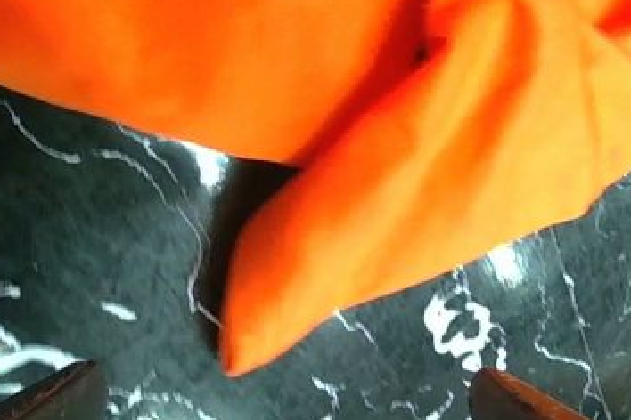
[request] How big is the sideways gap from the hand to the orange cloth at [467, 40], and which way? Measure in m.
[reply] Something like 0.041 m right.
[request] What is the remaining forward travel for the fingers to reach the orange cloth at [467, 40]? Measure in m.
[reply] About 0.064 m, forward only.
